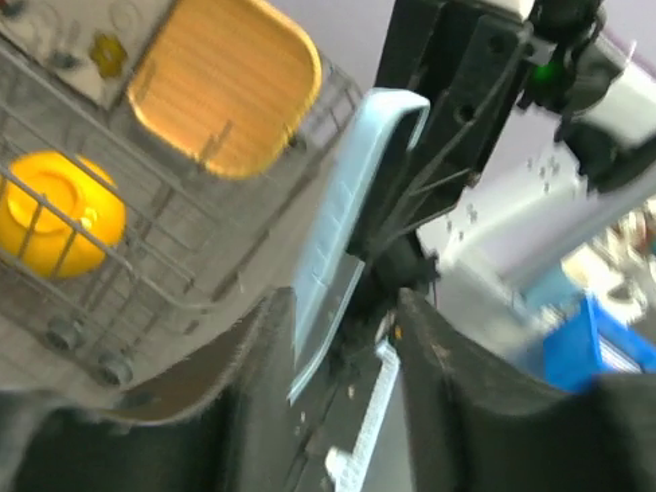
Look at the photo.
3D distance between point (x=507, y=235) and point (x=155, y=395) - 36.2 inches.
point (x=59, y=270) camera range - 17.3 inches.
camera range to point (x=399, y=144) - 9.4 inches.
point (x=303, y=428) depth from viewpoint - 22.2 inches.
